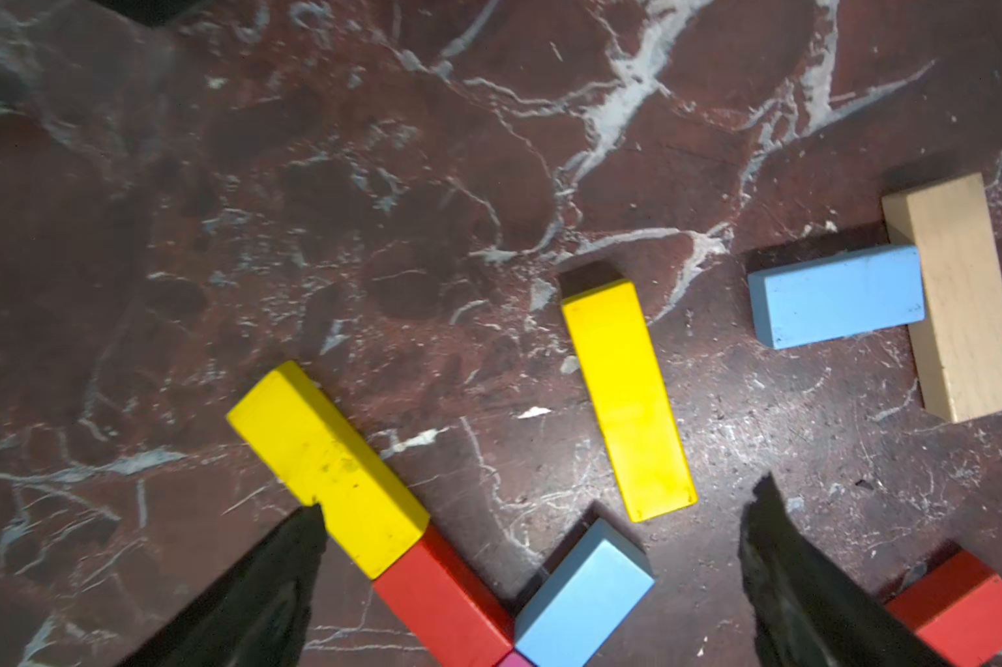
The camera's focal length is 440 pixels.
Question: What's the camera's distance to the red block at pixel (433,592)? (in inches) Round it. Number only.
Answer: 7

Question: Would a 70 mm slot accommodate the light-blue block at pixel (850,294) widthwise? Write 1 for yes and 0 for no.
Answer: 1

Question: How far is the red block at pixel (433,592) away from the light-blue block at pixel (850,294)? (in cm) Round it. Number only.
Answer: 21

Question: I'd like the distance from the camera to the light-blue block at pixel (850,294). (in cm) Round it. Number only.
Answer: 17

